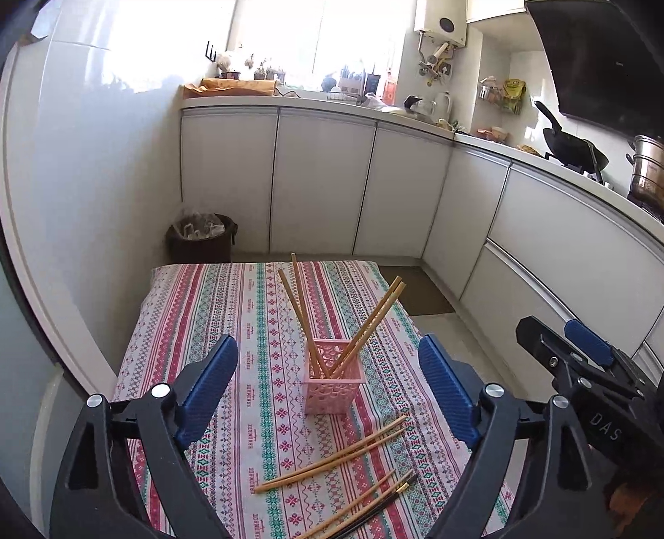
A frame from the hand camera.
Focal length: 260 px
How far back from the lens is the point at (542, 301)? around 634 mm
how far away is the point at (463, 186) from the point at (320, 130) around 667 mm
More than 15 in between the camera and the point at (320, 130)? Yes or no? yes
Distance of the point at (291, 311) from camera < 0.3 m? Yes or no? no
